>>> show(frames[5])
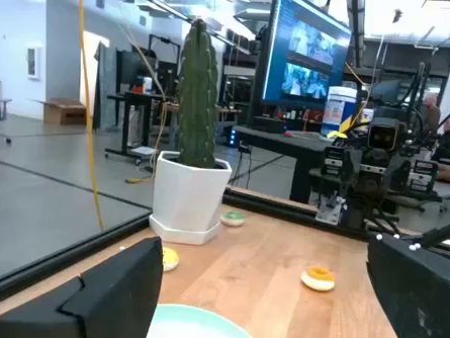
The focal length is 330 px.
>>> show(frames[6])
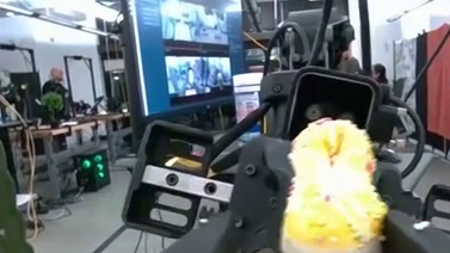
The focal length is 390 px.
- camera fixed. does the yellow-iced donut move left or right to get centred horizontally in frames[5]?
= left
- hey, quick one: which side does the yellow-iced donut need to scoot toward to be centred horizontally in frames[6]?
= left
